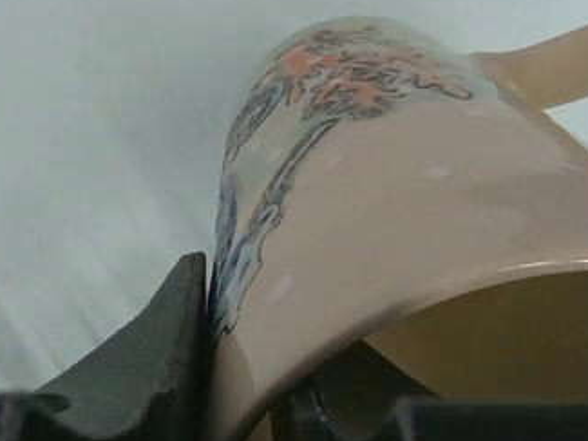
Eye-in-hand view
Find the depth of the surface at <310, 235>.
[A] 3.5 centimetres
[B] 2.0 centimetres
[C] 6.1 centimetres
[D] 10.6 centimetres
[D]
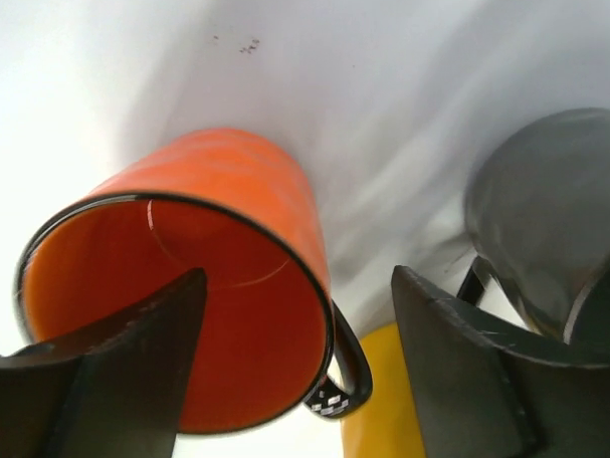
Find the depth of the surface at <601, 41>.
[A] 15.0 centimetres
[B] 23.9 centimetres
[A]
